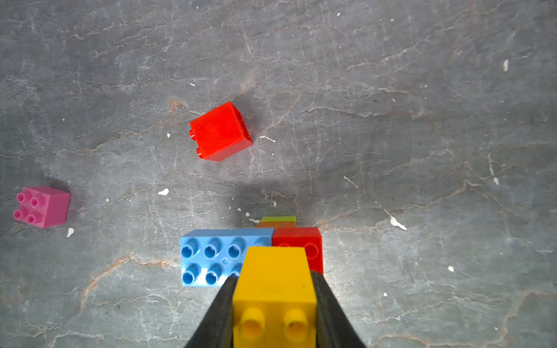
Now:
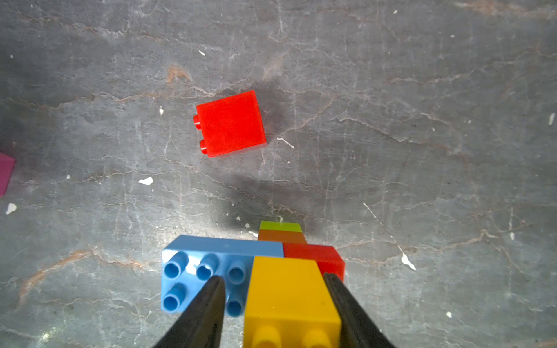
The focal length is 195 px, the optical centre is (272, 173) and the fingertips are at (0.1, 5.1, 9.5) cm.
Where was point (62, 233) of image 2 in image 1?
[106, 245]
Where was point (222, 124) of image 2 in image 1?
[210, 131]
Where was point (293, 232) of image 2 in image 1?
[283, 221]
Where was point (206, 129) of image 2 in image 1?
[199, 138]
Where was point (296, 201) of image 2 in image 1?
[284, 186]
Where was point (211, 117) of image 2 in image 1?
[202, 129]
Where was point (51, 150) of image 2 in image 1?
[94, 182]
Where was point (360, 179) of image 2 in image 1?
[336, 156]
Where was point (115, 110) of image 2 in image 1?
[135, 141]
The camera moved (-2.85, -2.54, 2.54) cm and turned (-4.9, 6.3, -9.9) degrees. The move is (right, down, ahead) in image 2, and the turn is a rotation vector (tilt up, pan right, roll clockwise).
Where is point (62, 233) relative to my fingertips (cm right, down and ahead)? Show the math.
Same point in image 1: (106, 245)
Lens distortion: small
With the camera's turn undone = (106, 245) rotated by (4.9, -6.3, 9.9) degrees = (60, 200)
Parallax in y = 200 - 233 = -33 px
Pixels from centre = 200 - 173 = 27 px
Depth = (focal length * move down - pixels from centre * move ahead) / parallax = (195 * (-2.54) - 27 * 2.54) / (-33) = (-495.3 - 68.58) / (-33) = -563.88 / (-33) = 17.1 cm
Right of the camera: about -18.6 cm
Down from the camera: about 5.0 cm
From the fingertips = (right, down, depth) - fingertips = (-18.6, 5.0, 17.1) - (0.1, 5.1, 9.5) = (-18.7, -0.1, 7.6) cm
Between the fingers? no
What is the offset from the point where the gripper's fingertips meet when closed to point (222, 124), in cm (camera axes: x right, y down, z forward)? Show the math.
Same point in image 1: (210, 131)
Lens distortion: small
With the camera's turn undone = (210, 131) rotated by (4.9, -6.3, 9.9) degrees = (194, 98)
Parallax in x = 194 - 222 = -28 px
Pixels from centre = 194 - 272 = -78 px
Depth = (focal length * move right - pixels from centre * move ahead) / parallax = (195 * (-2.85) - (-78) * 2.54) / (-28) = (-555.75 - (-198.12)) / (-28) = -357.63 / (-28) = 12.8 cm
Right of the camera: about -3.3 cm
Down from the camera: about -3.0 cm
From the fingertips = (right, down, depth) - fingertips = (-3.3, -3.0, 12.8) - (0.1, 5.1, 9.5) = (-3.4, -8.1, 3.3) cm
Between the fingers? no
